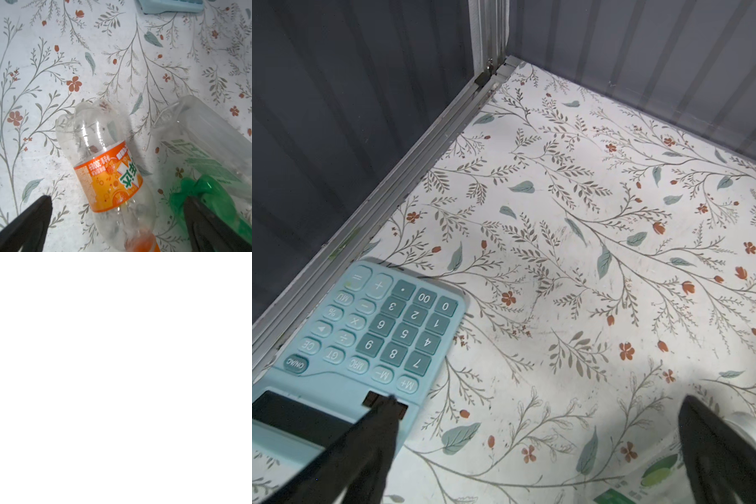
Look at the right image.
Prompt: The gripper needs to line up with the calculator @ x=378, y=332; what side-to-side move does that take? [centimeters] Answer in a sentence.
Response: It's 13.3 cm left.

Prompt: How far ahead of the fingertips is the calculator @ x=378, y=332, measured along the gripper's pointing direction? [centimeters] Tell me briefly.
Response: Still 12.7 cm.

